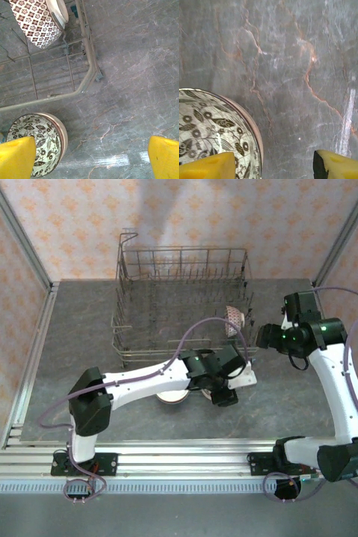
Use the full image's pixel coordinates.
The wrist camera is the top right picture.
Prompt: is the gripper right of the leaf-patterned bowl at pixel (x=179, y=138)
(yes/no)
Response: Yes

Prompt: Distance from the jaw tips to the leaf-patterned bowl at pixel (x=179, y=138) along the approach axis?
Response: Still 2.9 inches.

